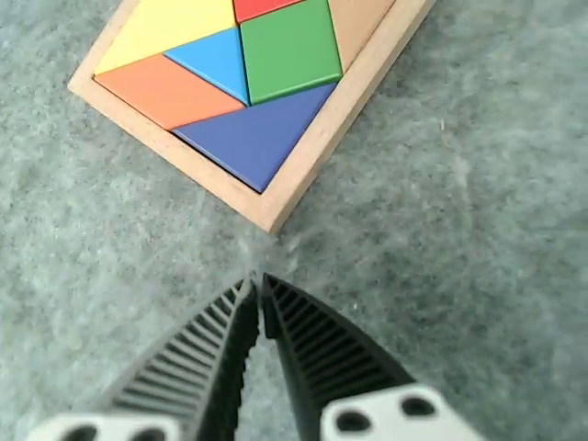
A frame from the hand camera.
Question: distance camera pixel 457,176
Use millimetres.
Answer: 141 mm.

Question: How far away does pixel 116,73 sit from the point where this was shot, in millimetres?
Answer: 180 mm.

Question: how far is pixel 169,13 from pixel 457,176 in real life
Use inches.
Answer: 5.3 in.

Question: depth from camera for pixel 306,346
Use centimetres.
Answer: 9.4 cm.

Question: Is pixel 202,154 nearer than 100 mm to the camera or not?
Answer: Nope.

